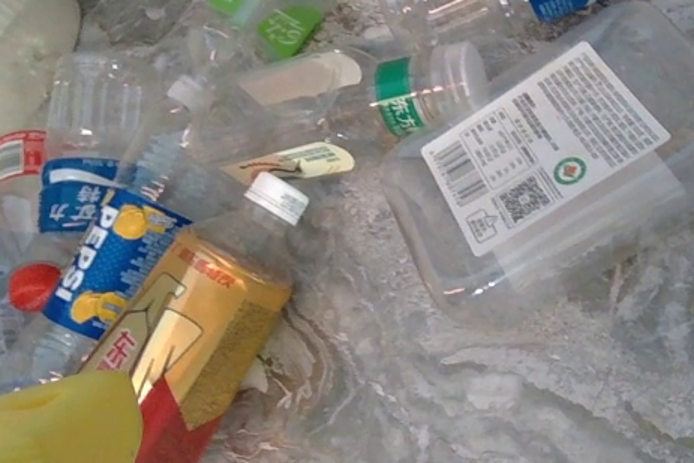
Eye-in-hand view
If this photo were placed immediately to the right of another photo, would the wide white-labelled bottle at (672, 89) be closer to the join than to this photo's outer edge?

no

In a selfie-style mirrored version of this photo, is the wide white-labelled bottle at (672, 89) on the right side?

no

